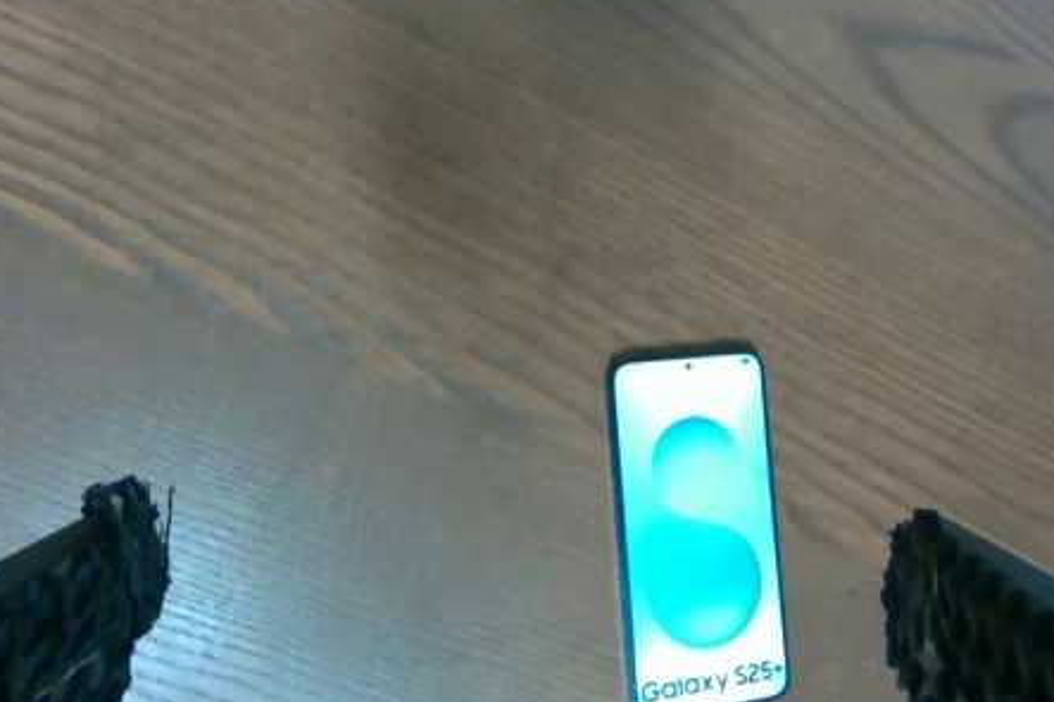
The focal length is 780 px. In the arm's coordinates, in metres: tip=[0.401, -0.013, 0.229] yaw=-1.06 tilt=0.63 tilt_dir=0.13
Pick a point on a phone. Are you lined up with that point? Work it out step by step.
Phone: pixel (691, 424)
Spot straight below the gripper: (368, 434)
Gap right in the picture: about 0.143 m
Gap up in the picture: about 0.004 m
Picture right, in the arm's axes = (cos(yaw), sin(yaw)) = (cos(-1.06), sin(-1.06)) = (0.489, -0.872)
Picture up, in the arm's axes = (-sin(yaw), cos(yaw)) = (0.872, 0.489)
Move = gap right * picture right + gap up * picture up = 0.143 * (0.489, -0.872) + 0.004 * (0.872, 0.489) = (0.073, -0.123) m
Goal = tip + move = (0.401, -0.013) + (0.073, -0.123) = (0.474, -0.136) m
Distance to move = sqrt(0.073^2 + (-0.123)^2) = 0.143 m
Lined up (within 0.02 m)? 0.143 >= 0.02, so no
